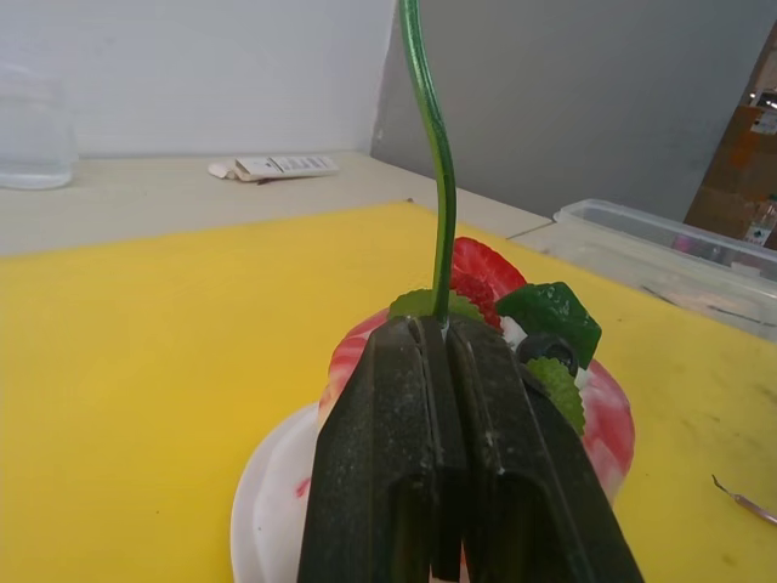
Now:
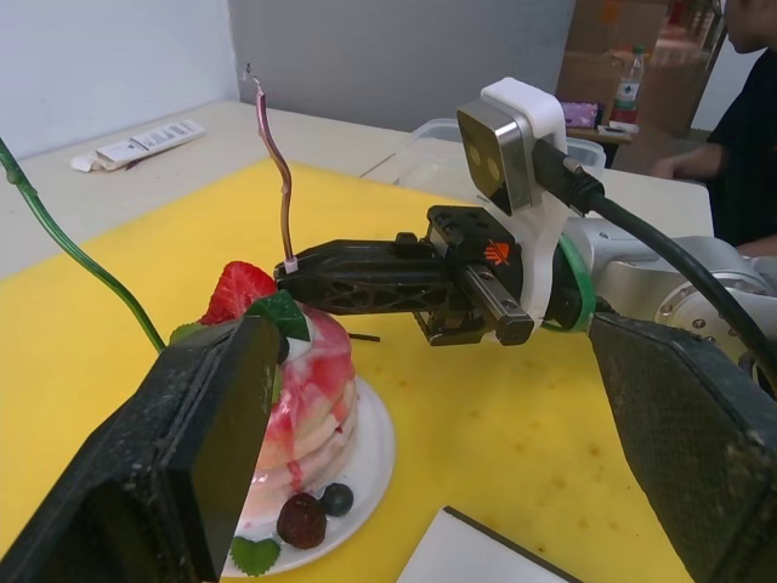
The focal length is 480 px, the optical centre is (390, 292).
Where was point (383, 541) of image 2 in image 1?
out of view
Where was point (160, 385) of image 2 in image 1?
on the gripper
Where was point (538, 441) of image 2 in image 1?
out of view
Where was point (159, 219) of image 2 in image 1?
[291, 230]
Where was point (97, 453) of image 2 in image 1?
on the gripper
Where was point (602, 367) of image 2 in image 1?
on the gripper
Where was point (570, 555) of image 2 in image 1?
out of view
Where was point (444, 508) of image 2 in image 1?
out of view
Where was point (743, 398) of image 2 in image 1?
on the gripper
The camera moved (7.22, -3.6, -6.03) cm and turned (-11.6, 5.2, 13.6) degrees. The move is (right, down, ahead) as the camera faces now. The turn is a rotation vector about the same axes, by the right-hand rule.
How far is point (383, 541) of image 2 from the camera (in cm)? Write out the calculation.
Same point in image 1: out of view, so can't triangulate
Depth by eye ≈ 19.3 cm
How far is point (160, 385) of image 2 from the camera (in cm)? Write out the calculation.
Same point in image 1: it moves with the camera, so can't triangulate
Depth by eye ≈ 6.7 cm
